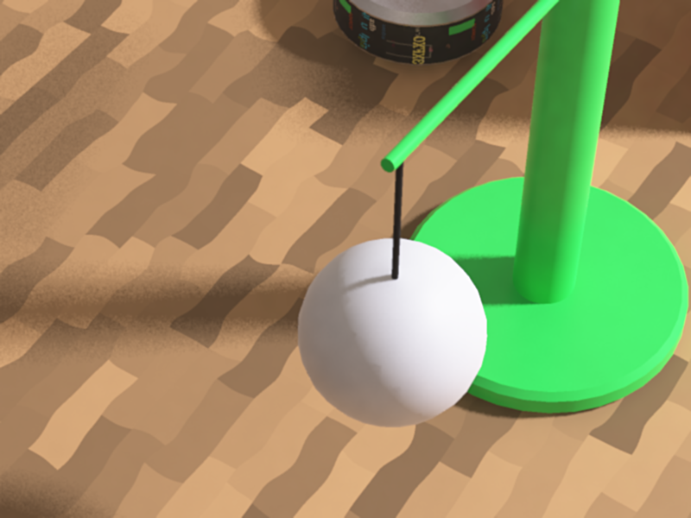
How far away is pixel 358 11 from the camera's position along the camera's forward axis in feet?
3.058

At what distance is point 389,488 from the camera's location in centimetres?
79.2

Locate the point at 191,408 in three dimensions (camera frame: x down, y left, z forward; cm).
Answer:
(6.3, 6.5, 81.7)

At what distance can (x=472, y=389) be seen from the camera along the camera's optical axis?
32.14 inches

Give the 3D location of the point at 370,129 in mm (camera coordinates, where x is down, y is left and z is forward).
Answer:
(-62, -12, 921)

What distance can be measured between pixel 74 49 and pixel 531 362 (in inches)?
11.52

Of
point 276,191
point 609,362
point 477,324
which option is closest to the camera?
point 477,324

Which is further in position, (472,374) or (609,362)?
(609,362)

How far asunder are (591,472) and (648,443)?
0.029m

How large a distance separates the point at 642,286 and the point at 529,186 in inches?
3.45

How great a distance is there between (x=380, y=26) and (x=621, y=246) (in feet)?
0.545

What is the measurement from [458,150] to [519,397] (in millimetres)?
152

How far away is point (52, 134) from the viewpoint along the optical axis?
917 millimetres

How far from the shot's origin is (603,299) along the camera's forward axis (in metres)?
0.838

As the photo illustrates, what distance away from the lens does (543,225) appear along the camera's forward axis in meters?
0.797

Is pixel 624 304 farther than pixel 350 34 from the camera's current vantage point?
No

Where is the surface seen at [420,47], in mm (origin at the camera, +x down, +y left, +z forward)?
(-102, -36, 933)

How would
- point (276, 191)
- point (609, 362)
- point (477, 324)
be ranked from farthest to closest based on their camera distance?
point (276, 191) > point (609, 362) > point (477, 324)

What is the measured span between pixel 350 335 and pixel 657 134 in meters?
0.317

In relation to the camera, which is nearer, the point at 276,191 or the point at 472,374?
the point at 472,374

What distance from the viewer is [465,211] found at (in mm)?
870

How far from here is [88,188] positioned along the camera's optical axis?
896mm

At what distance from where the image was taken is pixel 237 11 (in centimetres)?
97.2
